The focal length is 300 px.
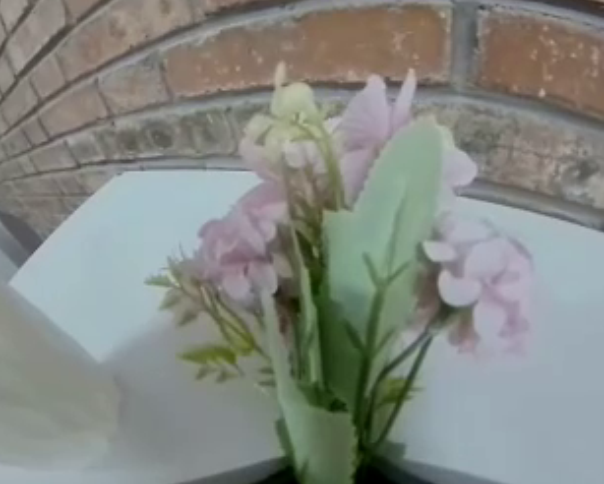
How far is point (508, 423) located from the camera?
8.7cm

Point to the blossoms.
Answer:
[343, 239]

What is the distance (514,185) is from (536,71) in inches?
2.89

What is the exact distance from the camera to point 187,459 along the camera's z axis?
0.111m

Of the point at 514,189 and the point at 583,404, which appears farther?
the point at 514,189

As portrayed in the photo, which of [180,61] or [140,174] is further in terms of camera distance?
[140,174]

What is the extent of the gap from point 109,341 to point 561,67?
31.1 centimetres

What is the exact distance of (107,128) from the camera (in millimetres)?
354

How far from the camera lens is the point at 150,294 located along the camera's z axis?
198 millimetres

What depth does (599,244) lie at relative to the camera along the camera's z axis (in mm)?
138

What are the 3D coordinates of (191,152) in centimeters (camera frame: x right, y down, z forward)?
(-11.5, -9.5, 31.4)

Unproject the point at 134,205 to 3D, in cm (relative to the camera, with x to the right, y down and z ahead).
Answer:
(-17.5, -4.3, 30.6)

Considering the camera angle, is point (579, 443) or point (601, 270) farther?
point (601, 270)

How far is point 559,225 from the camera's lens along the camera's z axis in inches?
6.12

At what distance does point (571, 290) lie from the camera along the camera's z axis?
124 millimetres

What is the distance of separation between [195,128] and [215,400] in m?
0.250

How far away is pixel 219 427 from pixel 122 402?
0.217 feet

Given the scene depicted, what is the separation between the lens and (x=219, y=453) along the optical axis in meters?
0.110
